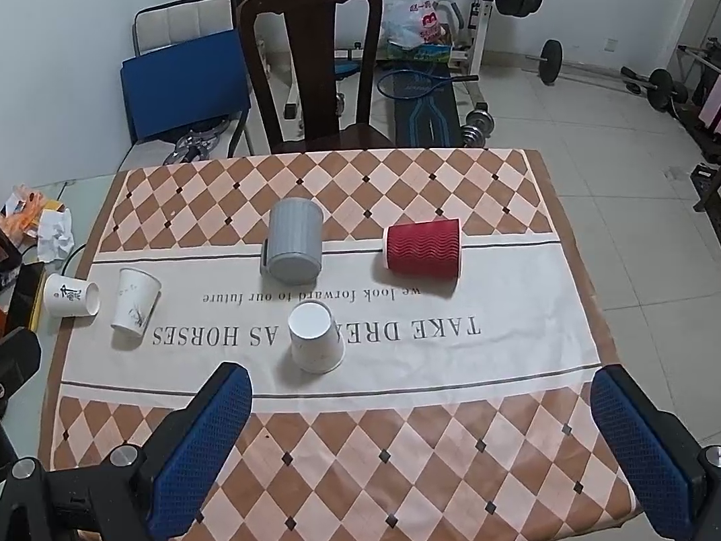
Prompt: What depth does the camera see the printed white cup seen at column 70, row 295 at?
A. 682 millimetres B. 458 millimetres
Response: B

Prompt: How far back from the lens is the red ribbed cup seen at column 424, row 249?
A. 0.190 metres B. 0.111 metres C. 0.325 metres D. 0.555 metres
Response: D

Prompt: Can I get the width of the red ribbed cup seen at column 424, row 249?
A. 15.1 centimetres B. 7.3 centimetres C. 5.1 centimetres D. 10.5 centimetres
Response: D

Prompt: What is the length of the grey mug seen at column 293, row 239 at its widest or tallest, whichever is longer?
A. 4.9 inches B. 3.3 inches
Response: A

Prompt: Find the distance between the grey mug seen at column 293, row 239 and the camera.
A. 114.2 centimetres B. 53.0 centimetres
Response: B

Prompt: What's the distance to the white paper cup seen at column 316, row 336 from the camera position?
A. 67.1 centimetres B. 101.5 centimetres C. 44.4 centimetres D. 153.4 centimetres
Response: C

